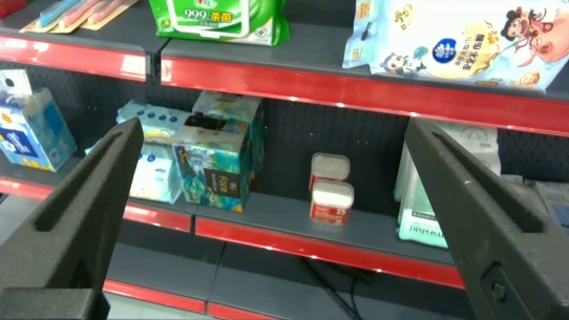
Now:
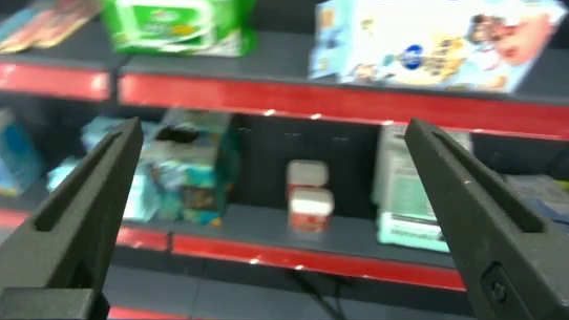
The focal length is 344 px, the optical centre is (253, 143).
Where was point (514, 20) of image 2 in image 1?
[551, 16]
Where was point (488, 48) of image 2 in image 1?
[523, 44]
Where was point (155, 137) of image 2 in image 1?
[184, 123]
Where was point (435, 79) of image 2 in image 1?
[466, 73]
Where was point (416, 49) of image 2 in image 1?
[448, 43]
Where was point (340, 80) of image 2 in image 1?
[372, 70]
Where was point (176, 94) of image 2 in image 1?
[211, 79]
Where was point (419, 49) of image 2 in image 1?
[451, 43]
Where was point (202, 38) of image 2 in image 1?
[238, 25]
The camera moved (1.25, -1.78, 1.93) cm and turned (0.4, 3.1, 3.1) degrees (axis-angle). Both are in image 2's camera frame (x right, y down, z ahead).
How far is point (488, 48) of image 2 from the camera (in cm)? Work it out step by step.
Match in image 1: (523, 44)
Lens distortion: small
Without the rotation = (523, 44) rotated by (-0.4, -3.1, -3.1) degrees = (488, 37)
Disparity in y = 37 - 48 = -11 px
Pixels from centre = 37 - 143 = -106 px
Depth = (focal length * move down - pixels from centre * move ahead) / disparity = (344 * (-1.78) - (-106) * 1.93) / (-11) = (-612.32 - (-204.58)) / (-11) = -407.74 / (-11) = 37.1 cm
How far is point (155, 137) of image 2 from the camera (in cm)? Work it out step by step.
Match in image 1: (184, 123)
Lens distortion: small
Without the rotation = (184, 123) rotated by (-0.4, -3.1, -3.1) degrees = (164, 129)
Disparity in x = 164 - 155 = 9 px, too small to triangulate
Estimated depth ~ 64.3 cm
